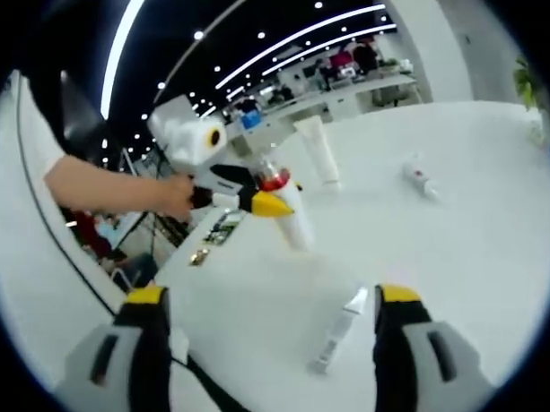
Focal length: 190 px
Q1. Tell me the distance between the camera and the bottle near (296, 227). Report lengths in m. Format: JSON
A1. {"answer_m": 0.25}

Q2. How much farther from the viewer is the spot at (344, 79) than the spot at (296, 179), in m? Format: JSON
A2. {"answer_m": 2.08}

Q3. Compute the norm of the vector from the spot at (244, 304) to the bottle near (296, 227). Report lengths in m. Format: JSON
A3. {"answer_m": 0.17}

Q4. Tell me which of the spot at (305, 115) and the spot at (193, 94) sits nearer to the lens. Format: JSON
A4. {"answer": "spot at (305, 115)"}

